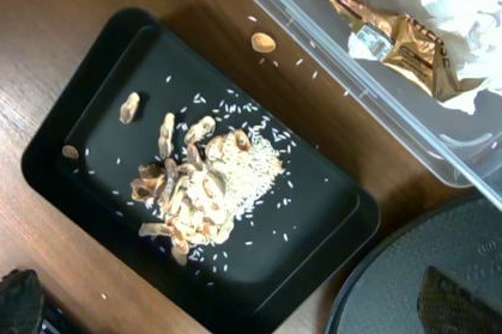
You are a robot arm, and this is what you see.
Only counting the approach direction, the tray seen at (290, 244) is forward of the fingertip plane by 8.5 in.
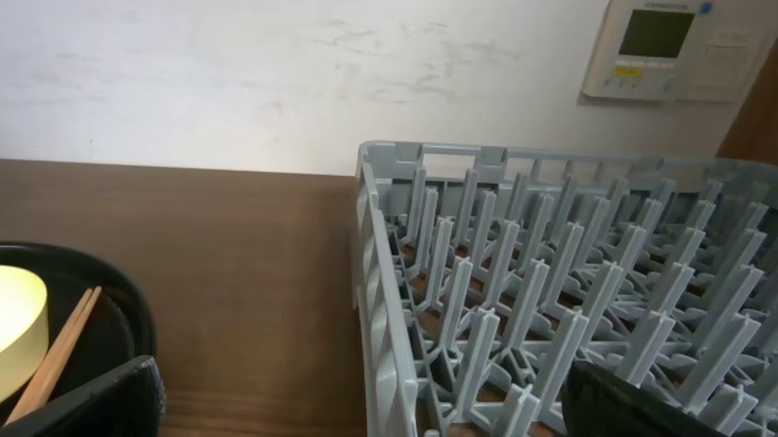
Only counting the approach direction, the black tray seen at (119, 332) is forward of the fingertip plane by 7.2 in.
